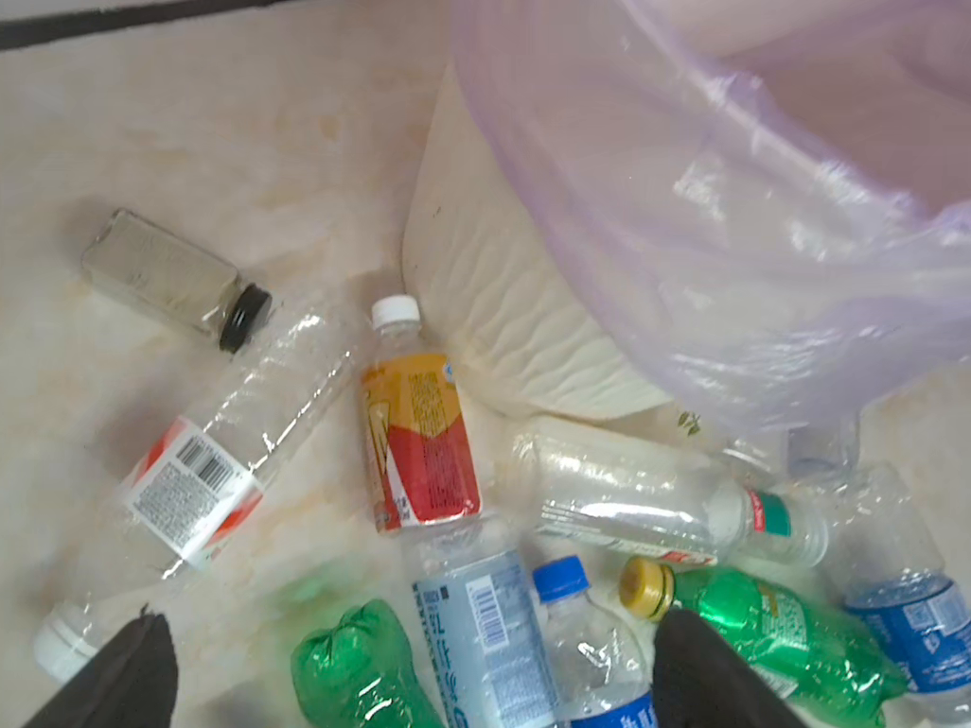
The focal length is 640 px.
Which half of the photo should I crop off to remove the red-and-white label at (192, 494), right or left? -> Left
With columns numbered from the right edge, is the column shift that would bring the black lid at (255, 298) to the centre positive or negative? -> Negative
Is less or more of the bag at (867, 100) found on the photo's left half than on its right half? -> Less
